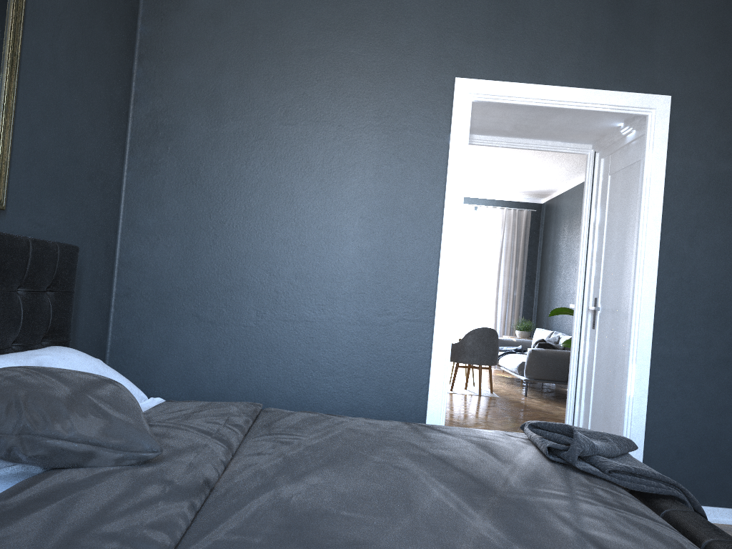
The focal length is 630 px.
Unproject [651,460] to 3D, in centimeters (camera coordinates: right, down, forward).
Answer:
(155, 95, 343)

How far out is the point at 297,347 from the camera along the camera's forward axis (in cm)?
345

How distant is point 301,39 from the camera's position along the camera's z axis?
11.4 ft

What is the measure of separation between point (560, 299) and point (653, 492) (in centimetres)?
818

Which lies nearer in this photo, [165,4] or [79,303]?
[79,303]

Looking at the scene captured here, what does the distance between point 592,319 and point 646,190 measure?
111cm

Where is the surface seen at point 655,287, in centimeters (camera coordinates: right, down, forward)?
(156, 2, 342)

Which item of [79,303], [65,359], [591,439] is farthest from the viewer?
[79,303]

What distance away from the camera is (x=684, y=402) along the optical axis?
3.44 meters

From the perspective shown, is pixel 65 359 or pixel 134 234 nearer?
pixel 65 359

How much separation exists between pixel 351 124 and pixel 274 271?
3.00ft

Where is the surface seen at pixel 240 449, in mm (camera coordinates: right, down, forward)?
(-365, 480, 1842)

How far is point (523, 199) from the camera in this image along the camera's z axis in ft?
36.5

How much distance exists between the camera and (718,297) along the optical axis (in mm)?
3445

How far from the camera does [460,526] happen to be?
127 centimetres

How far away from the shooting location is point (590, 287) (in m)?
4.32

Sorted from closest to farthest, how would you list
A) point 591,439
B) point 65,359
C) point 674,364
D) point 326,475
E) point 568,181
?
point 326,475 < point 591,439 < point 65,359 < point 674,364 < point 568,181

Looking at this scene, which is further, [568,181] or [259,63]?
[568,181]

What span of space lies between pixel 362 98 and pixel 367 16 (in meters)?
0.45

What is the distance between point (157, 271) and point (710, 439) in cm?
314

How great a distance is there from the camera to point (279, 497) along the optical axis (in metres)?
1.33

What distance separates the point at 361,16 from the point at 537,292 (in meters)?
8.19

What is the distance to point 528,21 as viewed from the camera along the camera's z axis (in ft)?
11.4
